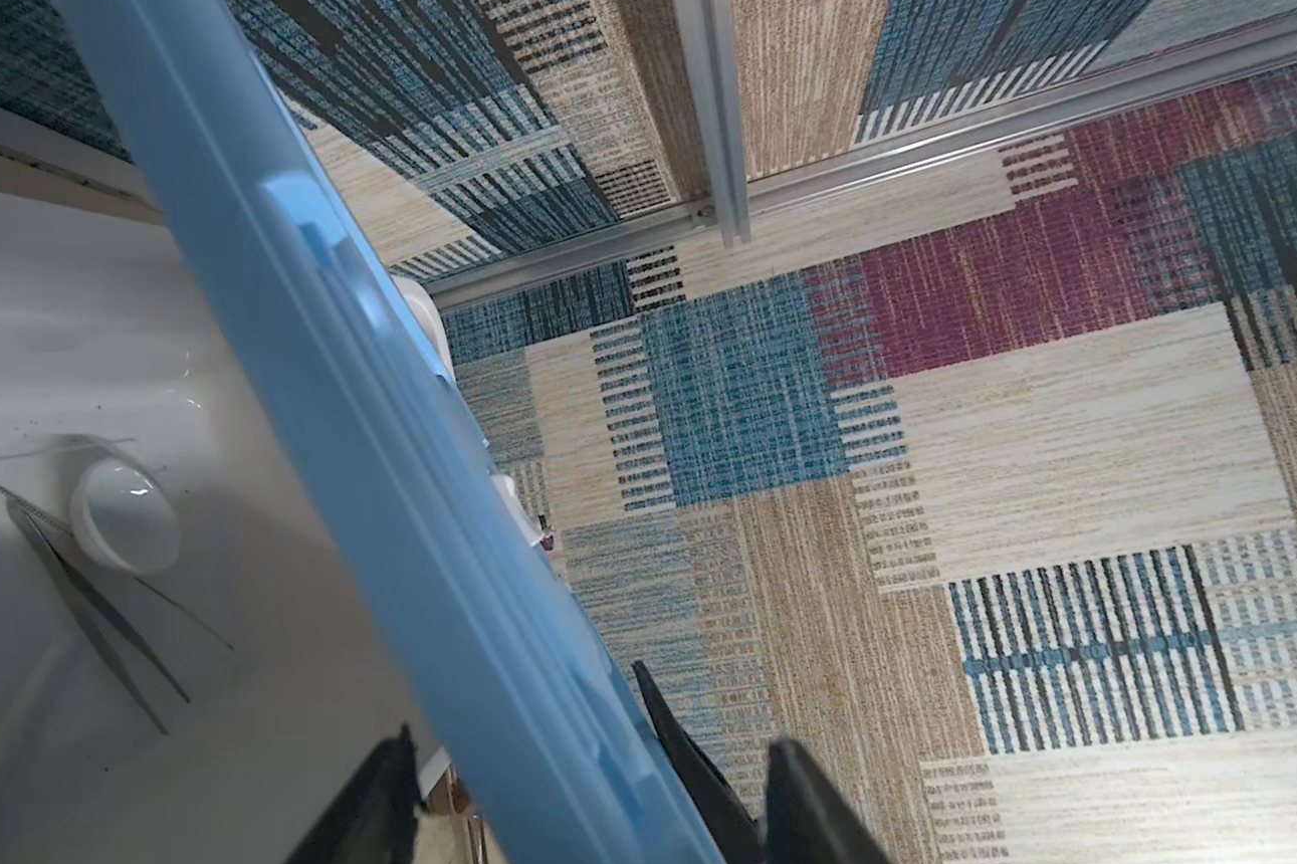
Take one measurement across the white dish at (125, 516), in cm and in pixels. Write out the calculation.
Real span ≈ 5.4 cm
Opposite edges: (103, 565), (148, 476)
Span in pixels = √((148 - 103)² + (565 - 476)²) = 100 px
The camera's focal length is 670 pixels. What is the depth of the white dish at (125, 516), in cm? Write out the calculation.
Depth = focal length × real span / span in pixels = 670 × 5.4 / 100 = 36.2 cm
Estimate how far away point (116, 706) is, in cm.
35.4
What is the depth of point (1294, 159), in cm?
63.6
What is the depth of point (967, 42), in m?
0.542
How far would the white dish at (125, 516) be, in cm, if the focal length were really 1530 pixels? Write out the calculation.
Depth = focal length × real span / span in pixels = 1530 × 5.4 / 100 = 82.6 cm
